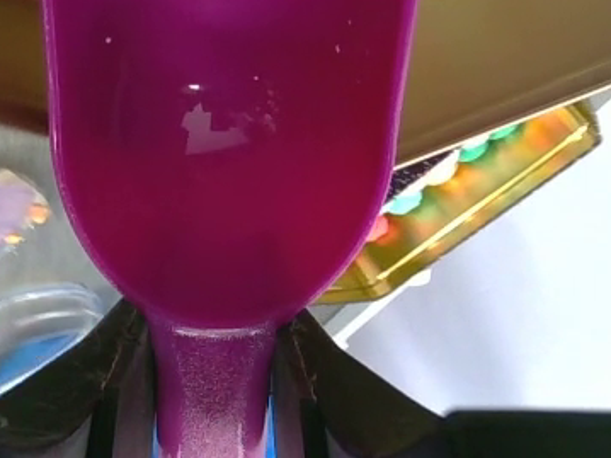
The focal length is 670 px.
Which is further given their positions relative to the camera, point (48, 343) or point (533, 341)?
point (533, 341)

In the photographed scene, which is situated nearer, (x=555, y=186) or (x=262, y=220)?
(x=262, y=220)

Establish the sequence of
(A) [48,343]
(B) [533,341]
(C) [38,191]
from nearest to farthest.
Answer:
(C) [38,191] < (A) [48,343] < (B) [533,341]

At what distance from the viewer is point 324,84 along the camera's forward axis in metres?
0.121

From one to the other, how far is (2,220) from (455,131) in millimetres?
163

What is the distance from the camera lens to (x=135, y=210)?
117mm

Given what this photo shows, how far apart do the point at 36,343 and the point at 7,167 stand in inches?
6.56

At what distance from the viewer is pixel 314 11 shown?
0.118 m

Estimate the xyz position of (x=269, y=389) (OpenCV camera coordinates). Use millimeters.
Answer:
(-7, 29, 122)

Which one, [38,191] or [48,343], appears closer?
[38,191]

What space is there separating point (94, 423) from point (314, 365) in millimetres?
35

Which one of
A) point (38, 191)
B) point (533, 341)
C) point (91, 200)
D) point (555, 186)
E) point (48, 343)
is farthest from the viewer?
point (533, 341)

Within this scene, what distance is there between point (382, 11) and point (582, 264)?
55.7 cm

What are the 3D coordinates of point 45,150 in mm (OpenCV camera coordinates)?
(-88, -27, 217)

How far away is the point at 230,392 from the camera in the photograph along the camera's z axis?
0.118m

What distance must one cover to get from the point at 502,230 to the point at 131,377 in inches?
24.35

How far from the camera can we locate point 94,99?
0.369 ft

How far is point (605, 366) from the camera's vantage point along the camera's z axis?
24.64 inches

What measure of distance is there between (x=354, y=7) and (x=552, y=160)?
0.325 meters

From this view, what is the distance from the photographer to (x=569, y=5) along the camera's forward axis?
20.2 centimetres

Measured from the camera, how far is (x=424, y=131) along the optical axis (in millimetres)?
209

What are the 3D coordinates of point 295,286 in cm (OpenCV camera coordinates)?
(-0.2, 1.0, 11.6)

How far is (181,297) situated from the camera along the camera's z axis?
0.113 metres
